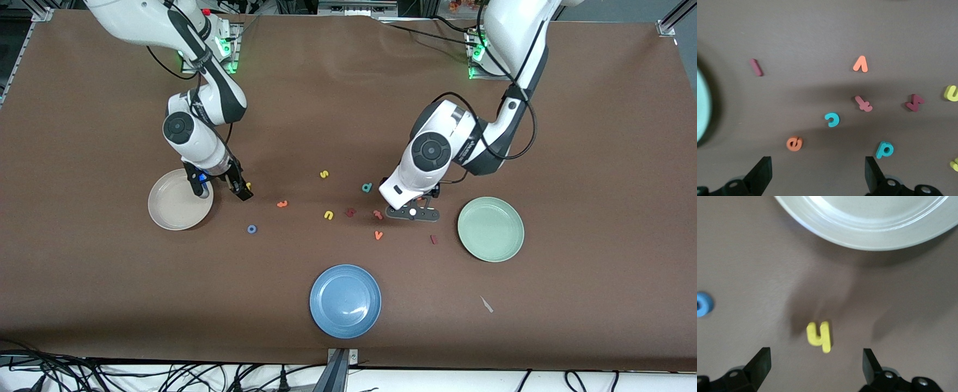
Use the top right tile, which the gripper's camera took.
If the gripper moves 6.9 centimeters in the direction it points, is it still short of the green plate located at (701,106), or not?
yes
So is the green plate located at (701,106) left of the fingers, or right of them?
left
